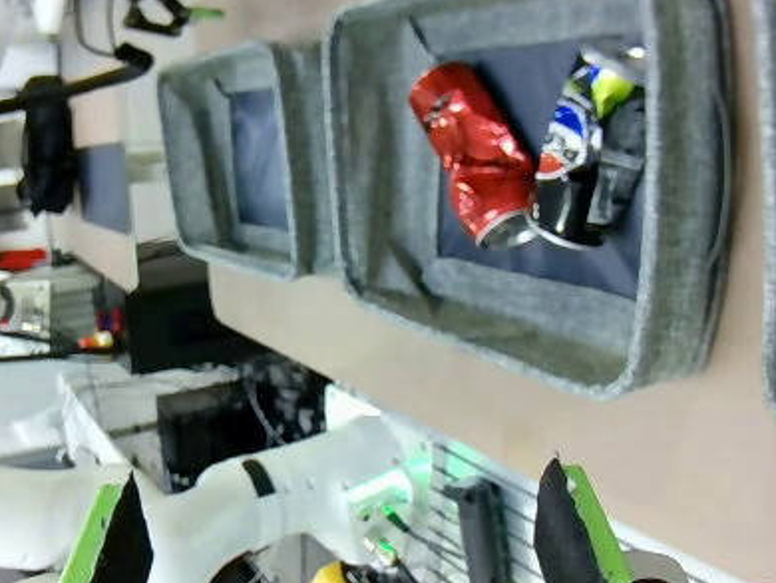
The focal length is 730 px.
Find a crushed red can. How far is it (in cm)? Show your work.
Location: (472, 138)
Opposite edges: (448, 170), (516, 136)
Apparent size = √((516 - 448)² + (170 - 136)²) = 76 px
Physical size ≈ 5.0 cm
Distance from the camera = focal length · physical size / apparent size = 730 · 5.0 / 76 = 48.0 cm
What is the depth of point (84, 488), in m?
0.773
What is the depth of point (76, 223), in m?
2.268
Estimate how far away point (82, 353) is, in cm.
188.6
